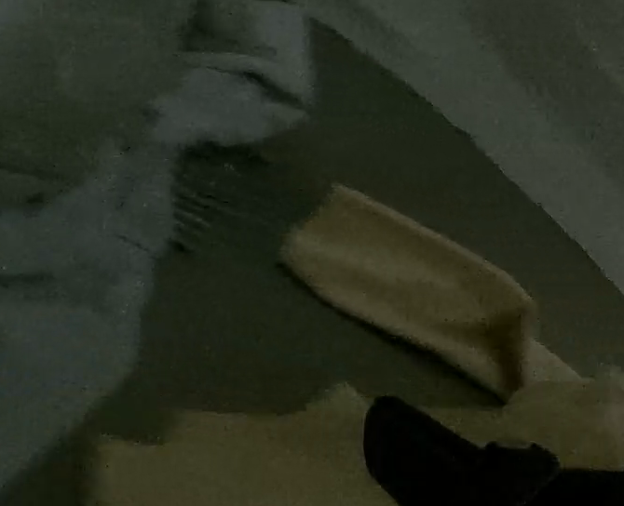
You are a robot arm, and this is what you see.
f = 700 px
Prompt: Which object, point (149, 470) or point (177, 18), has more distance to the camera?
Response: point (177, 18)

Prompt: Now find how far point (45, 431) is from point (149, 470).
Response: 4.7 centimetres

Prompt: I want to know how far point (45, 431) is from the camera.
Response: 26.8 centimetres

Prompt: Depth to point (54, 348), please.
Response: 28.5 centimetres

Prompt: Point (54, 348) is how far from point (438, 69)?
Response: 31.0 centimetres

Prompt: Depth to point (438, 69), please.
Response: 45.9 centimetres

